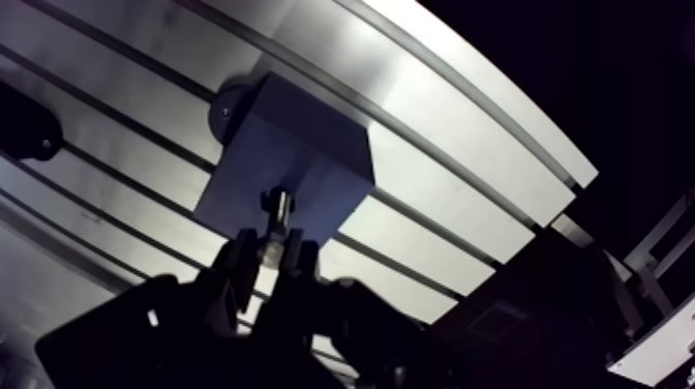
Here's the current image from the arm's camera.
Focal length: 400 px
Input: Need to know the nearer one: the spot at pixel [403, 23] or the spot at pixel [219, 325].
A) the spot at pixel [219, 325]
B) the spot at pixel [403, 23]
Output: A)
Input: distance the spot at pixel [219, 325] and the spot at pixel [65, 240]
A) 20.1 cm
B) 74.2 cm
C) 31.1 cm
D) 48.0 cm
Output: C)
Input: Give the depth of the spot at pixel [416, 30] relative to the camera.
A) 22.1 cm
B) 35.6 cm
Output: A)
Input: Distance of the spot at pixel [450, 78] from the lens?
A) 7.1 cm
B) 13.2 cm
C) 24.5 cm
Output: C)
Input: From the camera's point of view, which is nearer: the spot at pixel [65, 240] or the spot at pixel [305, 133]?
A) the spot at pixel [65, 240]
B) the spot at pixel [305, 133]
Output: B)
Input: Depth reading at the spot at pixel [355, 267]?
A) 147.1 cm
B) 70.1 cm
C) 16.0 cm
D) 33.5 cm
Output: D)
